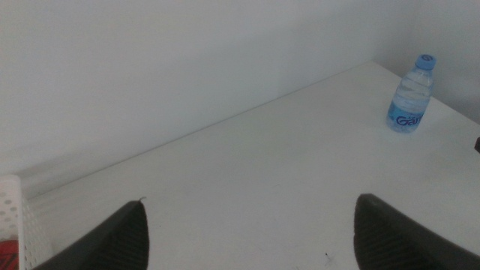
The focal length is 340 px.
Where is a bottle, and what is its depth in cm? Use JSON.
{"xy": [410, 100], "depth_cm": 64.6}
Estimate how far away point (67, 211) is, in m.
0.596
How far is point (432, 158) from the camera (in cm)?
65.3
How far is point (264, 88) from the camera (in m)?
0.763
